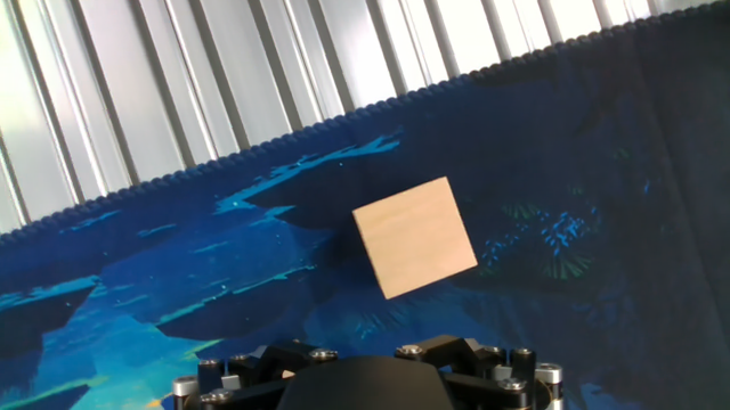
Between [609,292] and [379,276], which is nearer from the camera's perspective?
[379,276]

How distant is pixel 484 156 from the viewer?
1.243ft

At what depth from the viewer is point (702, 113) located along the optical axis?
1.273 feet

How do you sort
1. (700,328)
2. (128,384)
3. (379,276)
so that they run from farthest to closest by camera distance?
(700,328) > (128,384) > (379,276)

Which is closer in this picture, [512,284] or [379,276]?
[379,276]

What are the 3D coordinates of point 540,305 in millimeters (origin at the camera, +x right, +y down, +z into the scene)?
(126, 69, 382)

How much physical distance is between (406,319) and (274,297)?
0.319 feet

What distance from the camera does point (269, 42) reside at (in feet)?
1.216

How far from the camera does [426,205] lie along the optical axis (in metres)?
0.317

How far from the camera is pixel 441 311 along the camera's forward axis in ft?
1.239

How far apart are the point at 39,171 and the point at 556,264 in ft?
1.235

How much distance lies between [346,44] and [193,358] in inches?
9.84

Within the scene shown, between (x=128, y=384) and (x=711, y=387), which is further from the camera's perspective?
(x=711, y=387)

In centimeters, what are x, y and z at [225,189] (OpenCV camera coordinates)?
(-10.3, -1.6, 36.9)

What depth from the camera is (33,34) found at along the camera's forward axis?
36.2 cm

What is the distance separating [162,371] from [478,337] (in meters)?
0.228

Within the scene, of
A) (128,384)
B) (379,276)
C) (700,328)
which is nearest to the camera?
(379,276)

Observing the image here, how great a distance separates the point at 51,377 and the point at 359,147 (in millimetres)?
271

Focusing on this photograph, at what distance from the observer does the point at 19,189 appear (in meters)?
0.362

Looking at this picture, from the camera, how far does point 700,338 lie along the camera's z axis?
0.389 meters

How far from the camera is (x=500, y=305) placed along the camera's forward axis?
0.380 m

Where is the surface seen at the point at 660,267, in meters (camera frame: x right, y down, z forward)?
(0.218, 0.041, 0.387)

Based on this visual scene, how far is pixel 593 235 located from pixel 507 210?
68mm
